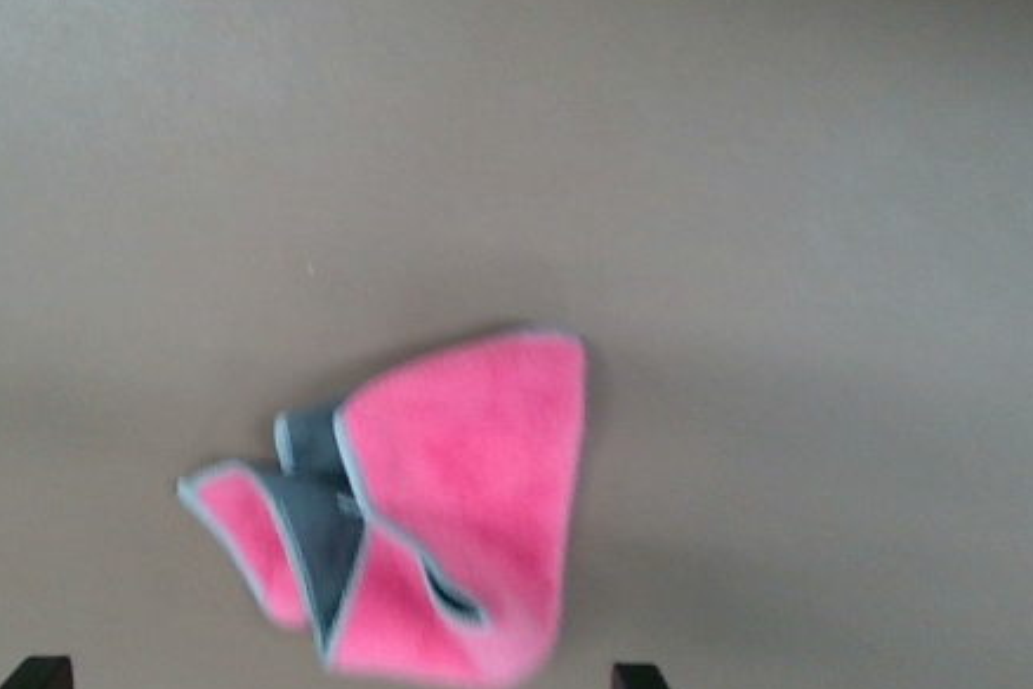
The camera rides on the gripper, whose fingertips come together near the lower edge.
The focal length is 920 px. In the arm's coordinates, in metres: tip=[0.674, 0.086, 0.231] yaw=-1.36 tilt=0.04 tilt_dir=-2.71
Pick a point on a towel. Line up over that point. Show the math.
Towel: at (402, 534)
Going straight down, the gripper lands at: (375, 420)
Offset right in the picture ≈ 0.009 m
Offset up in the picture ≈ -0.042 m
Picture right, in the arm's axes = (cos(yaw), sin(yaw)) = (cos(-1.36), sin(-1.36)) = (0.209, -0.978)
Picture up, in the arm's axes = (-sin(yaw), cos(yaw)) = (0.978, 0.209)
Move = offset right × picture right + offset up × picture up = 0.009 × (0.209, -0.978) + (-0.042) × (0.978, 0.209) = (-0.039, -0.018) m
Target = tip + move = (0.674, 0.086) + (-0.039, -0.018) = (0.635, 0.068) m
Length of the move = √((-0.039)² + (-0.018)²) = 0.043 m
Lined up to begin with (within 0.02 m)? 0.043 ≥ 0.02, so no
